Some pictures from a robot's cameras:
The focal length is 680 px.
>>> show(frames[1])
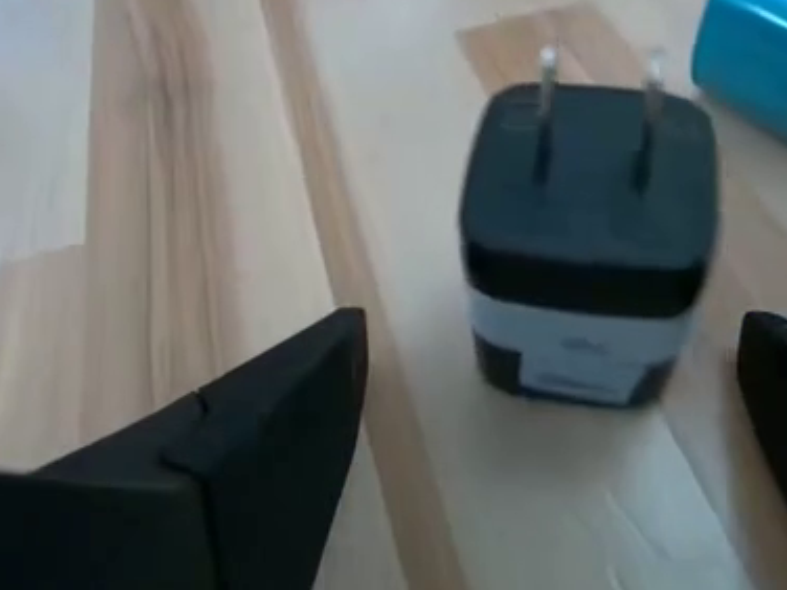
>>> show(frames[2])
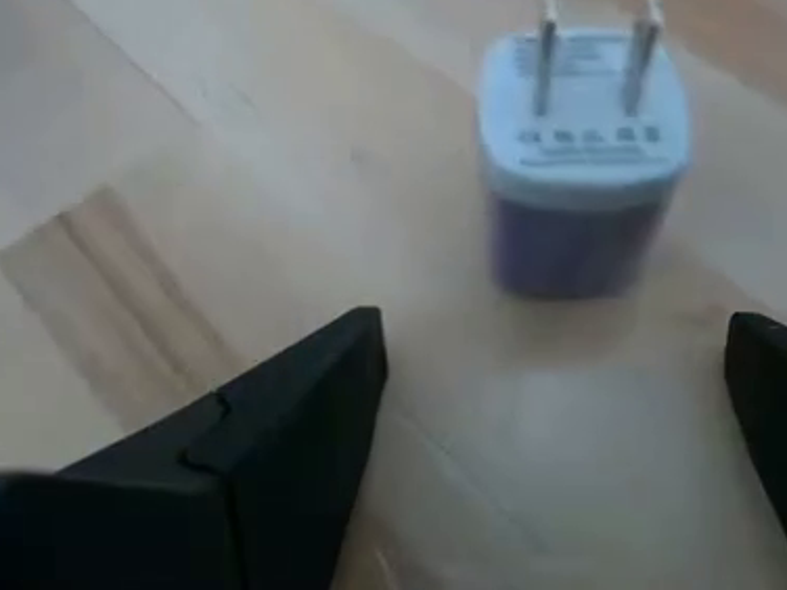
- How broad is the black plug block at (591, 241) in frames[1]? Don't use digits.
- Twenty-nine millimetres.
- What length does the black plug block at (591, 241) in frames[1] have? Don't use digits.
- Forty-five millimetres.
